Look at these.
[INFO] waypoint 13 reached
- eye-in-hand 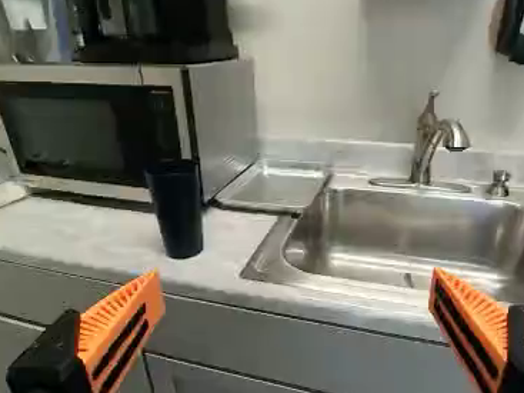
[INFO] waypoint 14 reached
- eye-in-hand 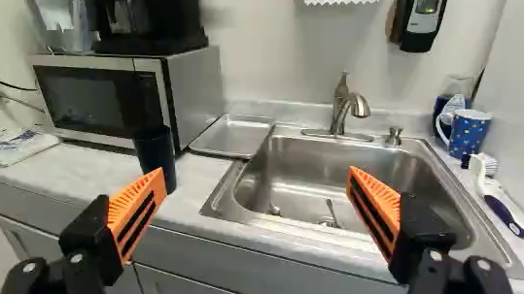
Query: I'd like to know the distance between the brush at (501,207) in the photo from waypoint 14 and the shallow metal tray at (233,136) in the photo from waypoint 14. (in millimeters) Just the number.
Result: 750
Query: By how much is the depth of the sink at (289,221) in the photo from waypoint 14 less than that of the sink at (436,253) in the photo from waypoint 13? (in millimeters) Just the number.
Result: 406
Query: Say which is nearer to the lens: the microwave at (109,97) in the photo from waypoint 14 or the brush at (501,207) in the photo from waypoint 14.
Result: brush
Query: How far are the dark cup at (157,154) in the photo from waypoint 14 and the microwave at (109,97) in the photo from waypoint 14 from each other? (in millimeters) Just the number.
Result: 297
